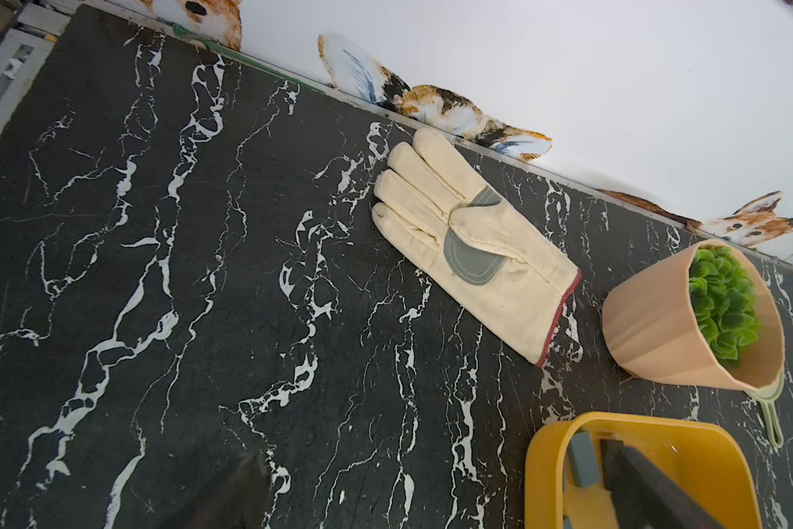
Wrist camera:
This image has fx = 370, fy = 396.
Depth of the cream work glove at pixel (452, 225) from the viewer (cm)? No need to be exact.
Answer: 38 cm from the camera.
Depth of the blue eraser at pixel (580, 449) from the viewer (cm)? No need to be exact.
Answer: 36 cm from the camera.
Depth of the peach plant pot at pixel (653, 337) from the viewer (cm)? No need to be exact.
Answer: 36 cm from the camera.
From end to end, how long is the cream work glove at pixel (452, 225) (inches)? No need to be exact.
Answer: 10 in, roughly.
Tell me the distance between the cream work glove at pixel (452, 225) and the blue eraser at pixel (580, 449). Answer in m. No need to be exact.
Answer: Around 0.25 m, point to point.
